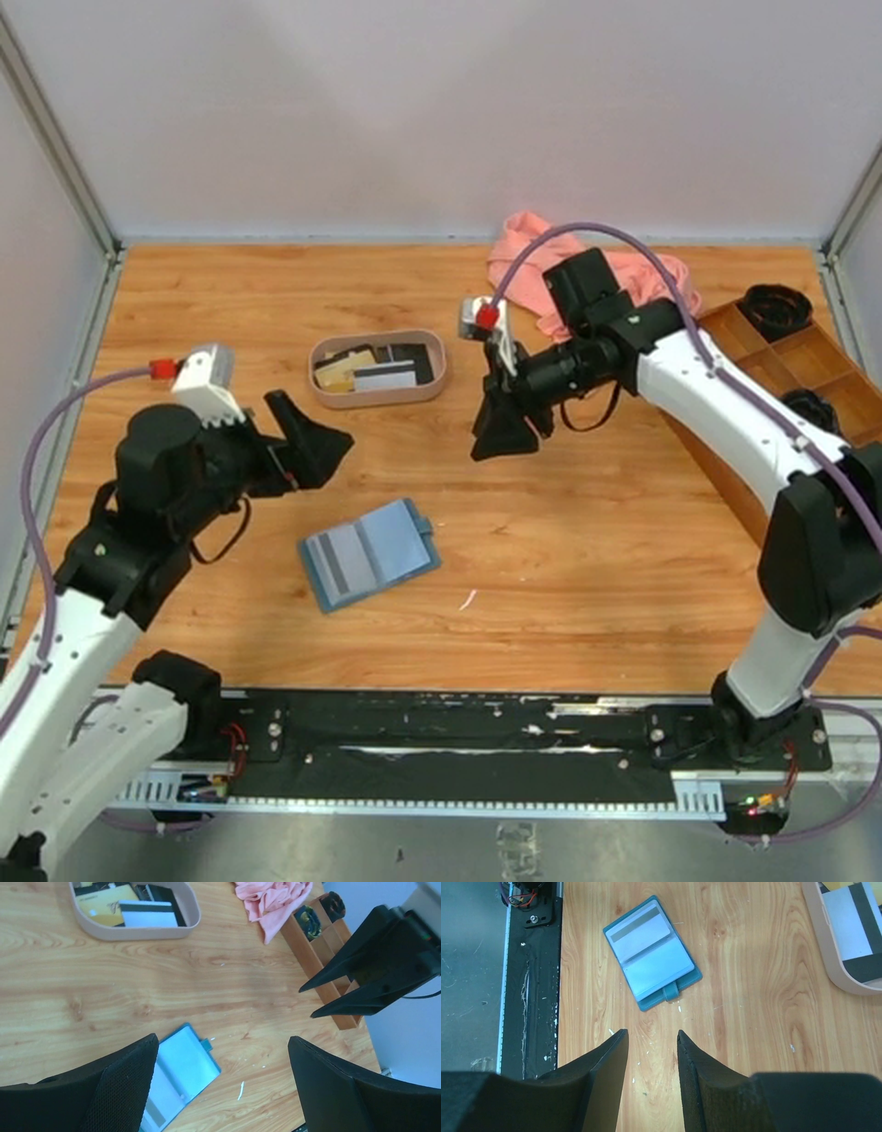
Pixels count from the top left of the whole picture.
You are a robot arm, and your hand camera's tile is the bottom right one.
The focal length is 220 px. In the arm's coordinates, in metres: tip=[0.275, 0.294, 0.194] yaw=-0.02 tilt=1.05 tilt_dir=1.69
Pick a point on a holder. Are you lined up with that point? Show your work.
Holder: pixel (651, 952)
Spot straight below the gripper: (685, 1039)
Gap right in the picture ≈ -0.048 m
Gap up in the picture ≈ 0.129 m
Picture right, in the arm's axes = (cos(yaw), sin(yaw)) = (cos(-0.02), sin(-0.02)) = (1.000, -0.020)
Picture up, in the arm's axes = (-sin(yaw), cos(yaw)) = (0.020, 1.000)
Move = gap right × picture right + gap up × picture up = -0.048 × (1.000, -0.020) + 0.129 × (0.020, 1.000) = (-0.045, 0.130) m
Goal = tip + move = (0.275, 0.294) + (-0.045, 0.130) = (0.230, 0.424) m
Length of the move = √((-0.045)² + 0.130²) = 0.138 m
Lined up (within 0.02 m)? 0.138 ≥ 0.02, so no
